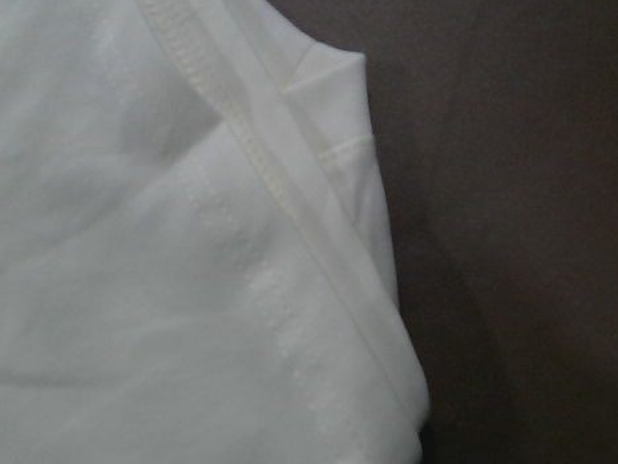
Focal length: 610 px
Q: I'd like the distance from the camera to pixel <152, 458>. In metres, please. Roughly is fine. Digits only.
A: 0.16
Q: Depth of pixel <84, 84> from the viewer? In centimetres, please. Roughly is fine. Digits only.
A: 17
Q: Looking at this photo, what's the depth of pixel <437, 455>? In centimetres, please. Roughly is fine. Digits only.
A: 15
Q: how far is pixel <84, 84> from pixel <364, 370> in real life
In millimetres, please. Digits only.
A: 110
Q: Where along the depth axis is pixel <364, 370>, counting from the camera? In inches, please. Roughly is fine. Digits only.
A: 6
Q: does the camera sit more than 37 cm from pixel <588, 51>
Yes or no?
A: No.
